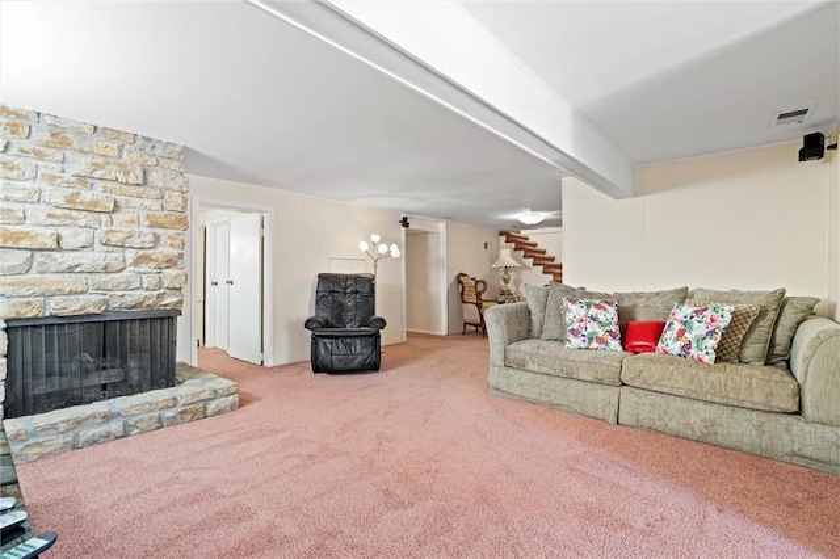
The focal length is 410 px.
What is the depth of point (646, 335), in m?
3.127
